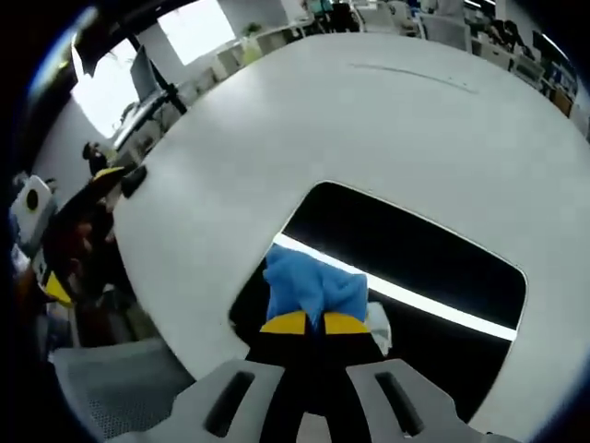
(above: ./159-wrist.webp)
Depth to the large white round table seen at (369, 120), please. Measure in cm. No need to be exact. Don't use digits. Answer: twenty-one centimetres
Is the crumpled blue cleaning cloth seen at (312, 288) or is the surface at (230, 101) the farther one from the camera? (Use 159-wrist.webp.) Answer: the surface at (230, 101)
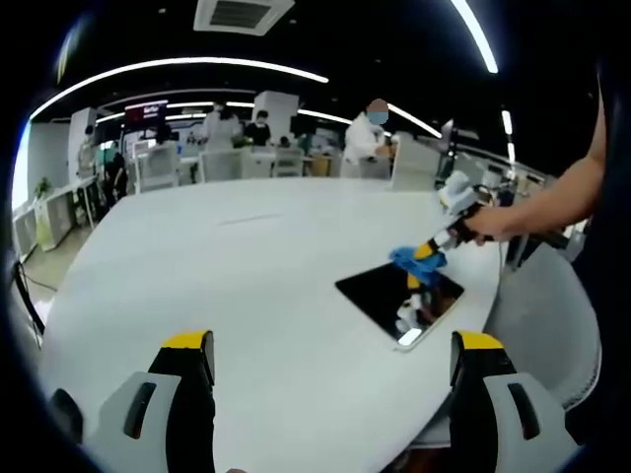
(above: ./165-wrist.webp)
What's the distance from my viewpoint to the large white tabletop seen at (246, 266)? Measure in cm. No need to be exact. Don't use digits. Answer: thirty-seven centimetres
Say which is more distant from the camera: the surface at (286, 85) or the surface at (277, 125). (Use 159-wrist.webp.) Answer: the surface at (286, 85)
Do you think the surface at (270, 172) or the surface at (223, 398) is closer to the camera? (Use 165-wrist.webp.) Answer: the surface at (223, 398)
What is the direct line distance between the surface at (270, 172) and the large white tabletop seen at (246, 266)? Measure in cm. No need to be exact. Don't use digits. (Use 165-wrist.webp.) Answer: three hundred four centimetres
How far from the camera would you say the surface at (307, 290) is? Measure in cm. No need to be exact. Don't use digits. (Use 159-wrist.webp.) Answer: eleven centimetres
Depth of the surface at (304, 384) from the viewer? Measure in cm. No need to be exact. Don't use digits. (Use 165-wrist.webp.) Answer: eighteen centimetres
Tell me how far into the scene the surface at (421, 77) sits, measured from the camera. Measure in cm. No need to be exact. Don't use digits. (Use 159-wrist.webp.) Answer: twenty-five centimetres
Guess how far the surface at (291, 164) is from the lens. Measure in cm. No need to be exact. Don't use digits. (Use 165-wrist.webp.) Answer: three hundred forty-seven centimetres
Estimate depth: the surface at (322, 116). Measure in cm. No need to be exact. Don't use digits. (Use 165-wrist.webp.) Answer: four hundred seventy-three centimetres
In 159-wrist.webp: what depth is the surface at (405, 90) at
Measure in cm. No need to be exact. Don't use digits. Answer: twenty-four centimetres
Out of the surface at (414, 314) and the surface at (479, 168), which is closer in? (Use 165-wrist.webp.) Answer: the surface at (414, 314)
